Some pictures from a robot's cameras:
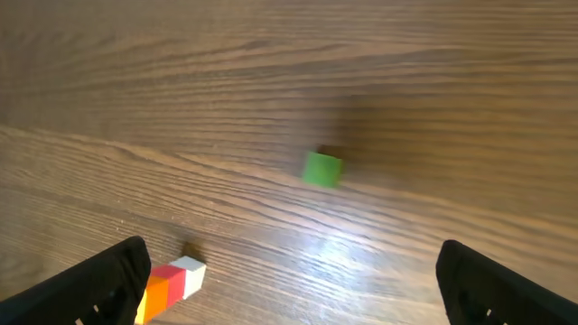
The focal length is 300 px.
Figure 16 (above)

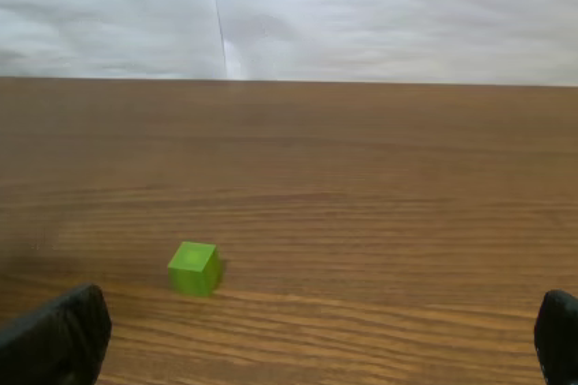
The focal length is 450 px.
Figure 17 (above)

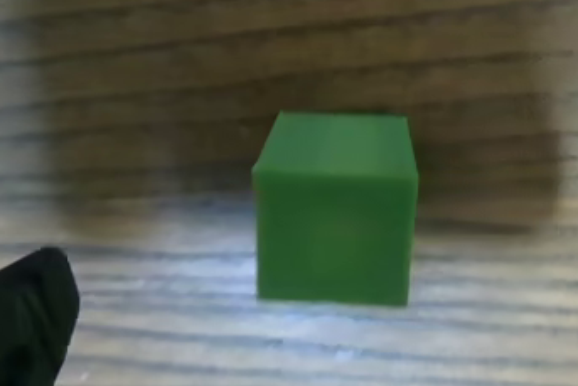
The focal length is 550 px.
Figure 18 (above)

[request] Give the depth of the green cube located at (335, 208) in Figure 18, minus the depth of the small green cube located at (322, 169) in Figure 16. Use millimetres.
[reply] -156
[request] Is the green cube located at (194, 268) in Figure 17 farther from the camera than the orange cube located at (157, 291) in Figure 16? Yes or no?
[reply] yes
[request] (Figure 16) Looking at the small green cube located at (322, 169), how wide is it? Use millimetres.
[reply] 30
